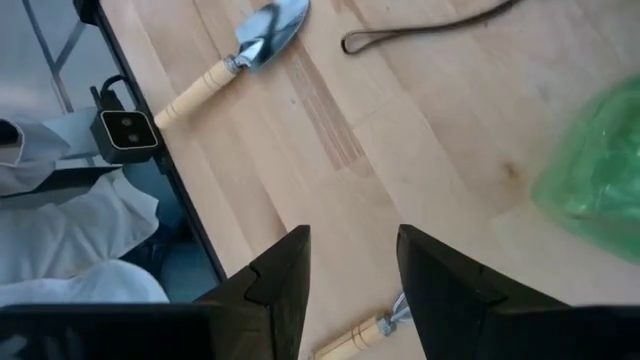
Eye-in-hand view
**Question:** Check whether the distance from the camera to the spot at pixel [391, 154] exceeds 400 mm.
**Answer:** nope

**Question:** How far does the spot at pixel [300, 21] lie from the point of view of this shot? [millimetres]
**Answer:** I'd estimate 238 mm.

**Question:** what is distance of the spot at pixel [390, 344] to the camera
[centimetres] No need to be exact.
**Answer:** Maybe 24 cm.

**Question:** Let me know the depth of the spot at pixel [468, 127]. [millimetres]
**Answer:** I'd say 197 mm.

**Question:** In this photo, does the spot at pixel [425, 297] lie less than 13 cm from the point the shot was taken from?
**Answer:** yep

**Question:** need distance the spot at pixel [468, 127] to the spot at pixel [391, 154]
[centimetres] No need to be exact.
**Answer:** About 5 cm.

